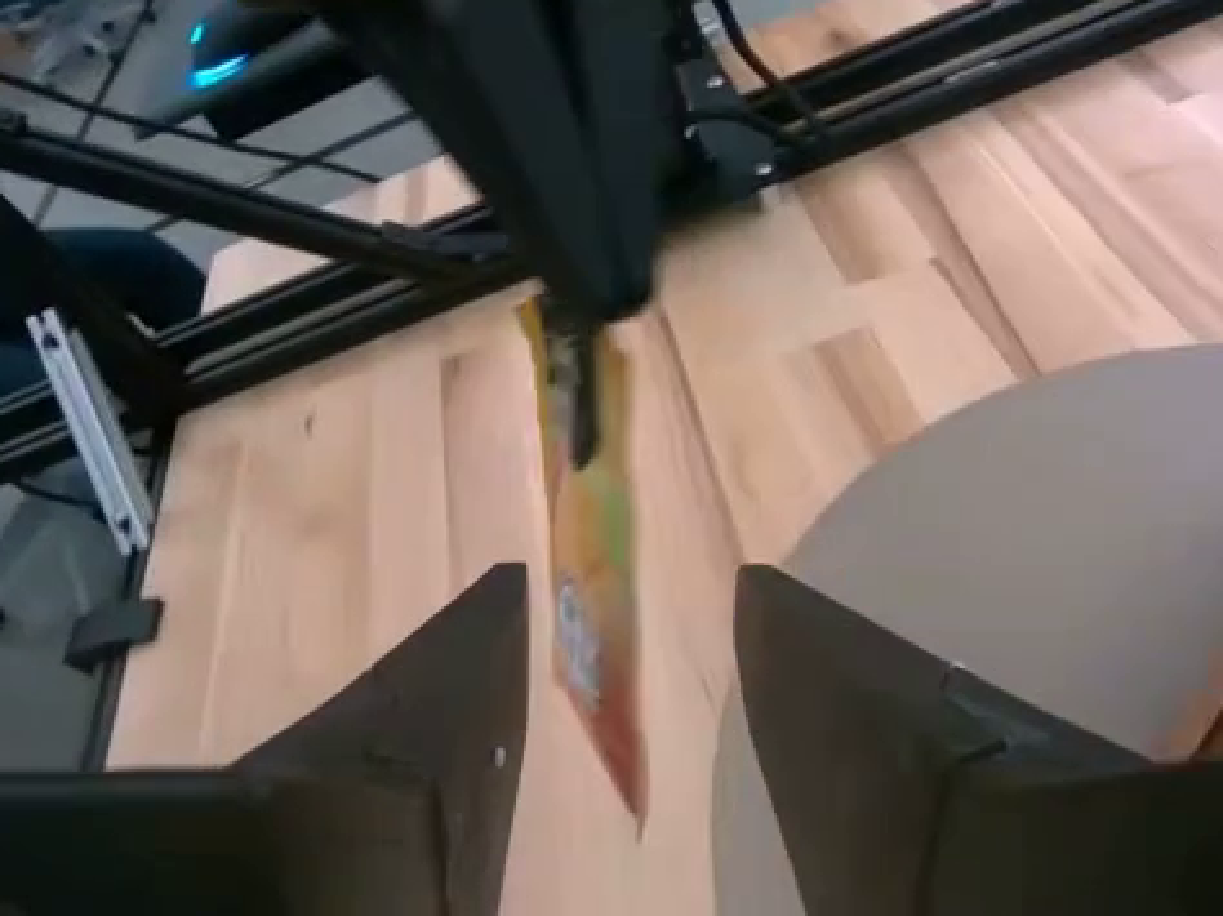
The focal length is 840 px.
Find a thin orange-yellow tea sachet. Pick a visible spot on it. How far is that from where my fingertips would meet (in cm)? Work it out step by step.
Where the fingertips would meet: at (640, 599), depth ≈ 10.9 cm
Thin orange-yellow tea sachet: at (586, 488), depth ≈ 11.7 cm
Forward = object depth - fingertip depth = 11.7 - 10.9 = 0.8 cm
Right of the fingertips ≈ -0.7 cm
Down from the fingertips ≈ -1.4 cm
Distance = √(forward² + right² + down²) = √(0.8² + (-0.7)² + (-1.4)²) = 1.8 cm
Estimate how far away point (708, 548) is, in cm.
37.0
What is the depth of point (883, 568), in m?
0.336
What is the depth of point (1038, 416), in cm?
35.1
